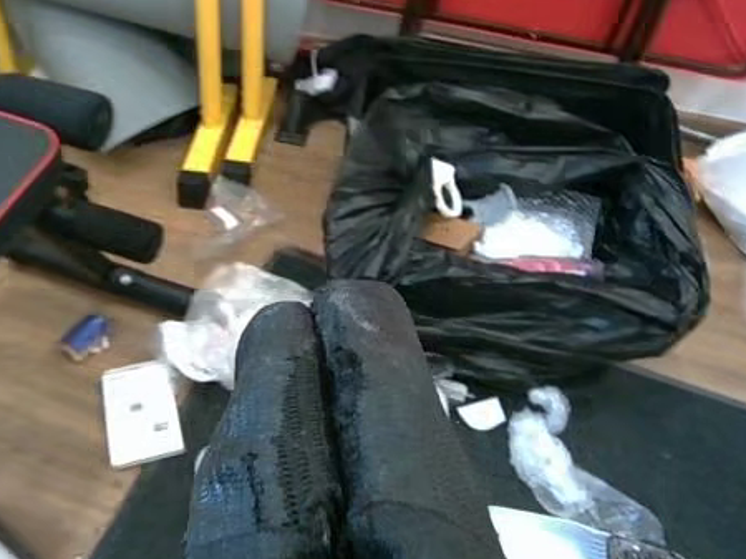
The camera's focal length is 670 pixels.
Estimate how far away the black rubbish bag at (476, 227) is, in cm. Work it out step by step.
Actual span: about 45.6 cm
Edges: (325, 215), (700, 247)
Span in pixels = sqrt((700 - 325)^2 + (247 - 215)^2) = 376 px
Distance = focal length * actual span / span in pixels = 670 * 45.6 / 376 = 81.3 cm
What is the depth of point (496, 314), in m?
0.827
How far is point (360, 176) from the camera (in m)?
0.855
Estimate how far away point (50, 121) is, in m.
0.575
